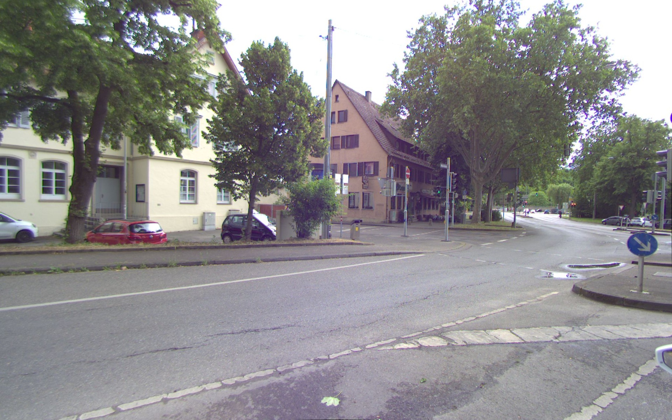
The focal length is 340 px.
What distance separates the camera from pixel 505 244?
1539 centimetres

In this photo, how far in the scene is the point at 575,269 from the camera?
30.6 ft

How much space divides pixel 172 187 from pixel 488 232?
21102 millimetres

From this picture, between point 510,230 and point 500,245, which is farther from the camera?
point 510,230

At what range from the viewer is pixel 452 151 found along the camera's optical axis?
34794mm

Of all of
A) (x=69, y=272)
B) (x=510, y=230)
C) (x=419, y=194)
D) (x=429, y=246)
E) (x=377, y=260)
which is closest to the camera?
(x=69, y=272)

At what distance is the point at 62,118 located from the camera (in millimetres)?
11268

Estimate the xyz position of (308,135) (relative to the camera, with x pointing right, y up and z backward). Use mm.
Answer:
(-1107, 2722, -12618)

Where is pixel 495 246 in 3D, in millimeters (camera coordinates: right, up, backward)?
(6502, -1368, -14300)

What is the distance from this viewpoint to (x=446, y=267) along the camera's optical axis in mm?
8984

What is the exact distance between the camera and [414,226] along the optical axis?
27.2 metres

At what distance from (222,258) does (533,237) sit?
17.3 meters

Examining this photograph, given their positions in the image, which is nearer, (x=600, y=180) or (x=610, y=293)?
(x=610, y=293)

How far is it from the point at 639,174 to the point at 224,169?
7049 centimetres

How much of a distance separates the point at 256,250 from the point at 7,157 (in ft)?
69.4

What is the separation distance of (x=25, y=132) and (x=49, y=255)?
15409 mm

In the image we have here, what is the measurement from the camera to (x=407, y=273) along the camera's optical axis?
8.25 metres

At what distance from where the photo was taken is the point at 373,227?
86.4 feet

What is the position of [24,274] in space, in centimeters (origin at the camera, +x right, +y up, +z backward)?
(-620, -118, -679)

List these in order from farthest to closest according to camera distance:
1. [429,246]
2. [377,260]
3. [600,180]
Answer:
[600,180], [429,246], [377,260]

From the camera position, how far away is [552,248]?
14.0 m

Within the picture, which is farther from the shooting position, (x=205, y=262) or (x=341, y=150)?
(x=341, y=150)

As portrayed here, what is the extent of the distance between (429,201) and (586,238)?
27.1 metres
